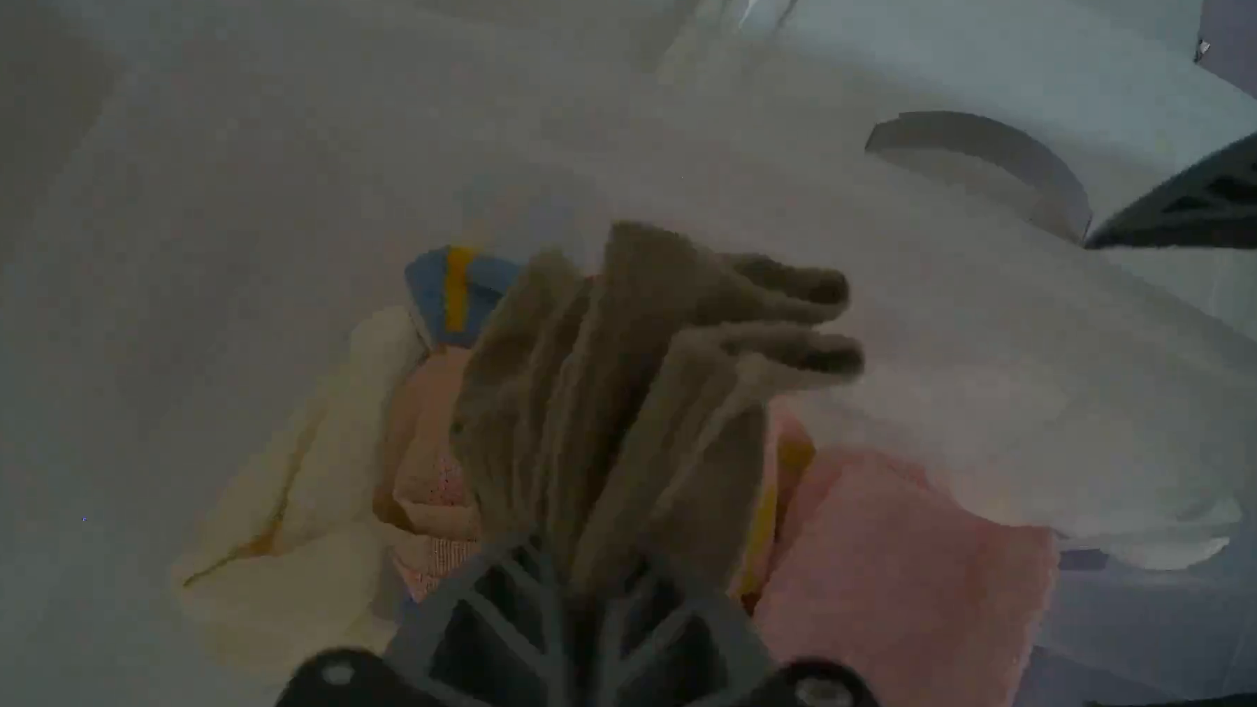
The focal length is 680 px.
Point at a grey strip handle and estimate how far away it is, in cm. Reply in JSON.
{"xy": [960, 133], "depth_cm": 34.9}
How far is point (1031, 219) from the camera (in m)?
0.35
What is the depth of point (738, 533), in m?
0.12
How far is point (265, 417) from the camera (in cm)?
39.5
